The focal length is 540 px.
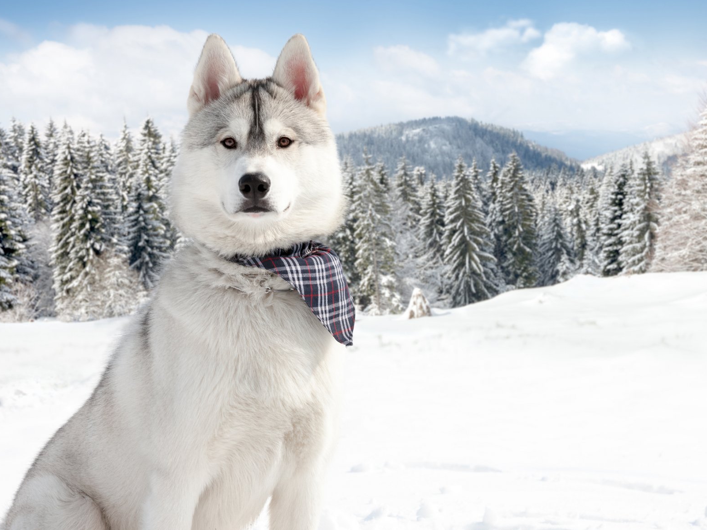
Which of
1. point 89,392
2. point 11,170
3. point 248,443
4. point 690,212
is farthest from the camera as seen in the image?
point 11,170

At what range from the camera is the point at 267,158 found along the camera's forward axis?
2.59 meters

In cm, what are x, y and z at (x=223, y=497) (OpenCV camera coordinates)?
(-60, 107, 253)

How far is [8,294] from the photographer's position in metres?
27.0

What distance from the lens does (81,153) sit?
41.6 meters

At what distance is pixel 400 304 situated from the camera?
41492 mm

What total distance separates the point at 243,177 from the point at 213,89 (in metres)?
0.84

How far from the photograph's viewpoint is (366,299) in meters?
42.0

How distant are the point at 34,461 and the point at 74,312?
37301 millimetres

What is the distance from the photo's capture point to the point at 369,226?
133 ft

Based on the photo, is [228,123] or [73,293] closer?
[228,123]

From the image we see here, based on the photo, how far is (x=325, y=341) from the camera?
265cm

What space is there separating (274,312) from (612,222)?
4615cm

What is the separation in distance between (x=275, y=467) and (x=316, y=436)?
227mm

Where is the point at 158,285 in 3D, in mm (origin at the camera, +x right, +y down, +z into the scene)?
(-985, 105, 2776)

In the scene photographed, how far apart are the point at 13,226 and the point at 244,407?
3608cm

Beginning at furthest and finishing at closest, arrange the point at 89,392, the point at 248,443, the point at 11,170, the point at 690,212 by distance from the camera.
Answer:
the point at 11,170 > the point at 690,212 > the point at 89,392 > the point at 248,443

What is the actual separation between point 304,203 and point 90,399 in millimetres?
1538

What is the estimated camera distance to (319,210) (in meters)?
2.79

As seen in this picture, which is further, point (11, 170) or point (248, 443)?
point (11, 170)

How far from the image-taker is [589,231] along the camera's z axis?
57.4 m

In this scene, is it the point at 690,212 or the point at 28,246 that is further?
the point at 28,246

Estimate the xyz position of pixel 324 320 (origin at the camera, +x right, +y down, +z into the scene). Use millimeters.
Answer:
(-139, 265, 2585)
